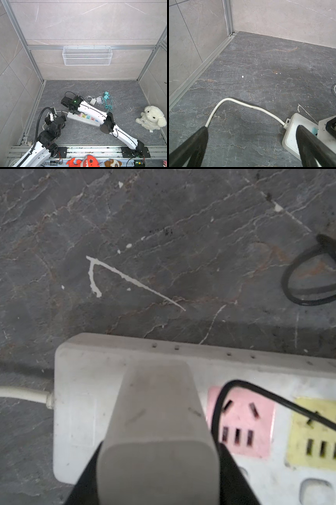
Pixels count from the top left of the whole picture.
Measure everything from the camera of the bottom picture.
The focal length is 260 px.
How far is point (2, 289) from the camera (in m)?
0.176
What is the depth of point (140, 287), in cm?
16.4
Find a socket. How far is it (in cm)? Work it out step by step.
Position in the image: (241, 422)
Opposite edges: (242, 454), (251, 391)
Span in the image = √((251 - 242)² + (454 - 391)²) = 64 px
Actual span ≈ 3.2 cm
Depth = focal length · actual span / span in the image = 260 · 3.2 / 64 = 13.0 cm
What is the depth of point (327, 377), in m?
0.126
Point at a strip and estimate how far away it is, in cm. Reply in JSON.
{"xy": [83, 394], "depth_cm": 14.3}
